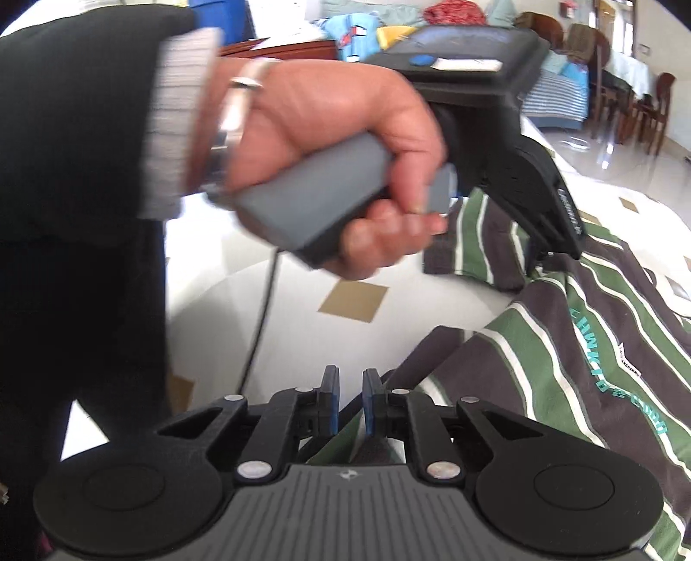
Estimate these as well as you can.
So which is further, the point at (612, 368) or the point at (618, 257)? Looking at the point at (612, 368) and the point at (618, 257), the one further back is the point at (618, 257).
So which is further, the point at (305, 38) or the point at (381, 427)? Looking at the point at (305, 38) and the point at (381, 427), the one further back is the point at (305, 38).
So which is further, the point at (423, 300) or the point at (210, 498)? Looking at the point at (423, 300) and the point at (210, 498), the one further back is the point at (423, 300).
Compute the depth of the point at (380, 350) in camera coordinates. The camera is separated from the point at (380, 350) by 21.6 cm.
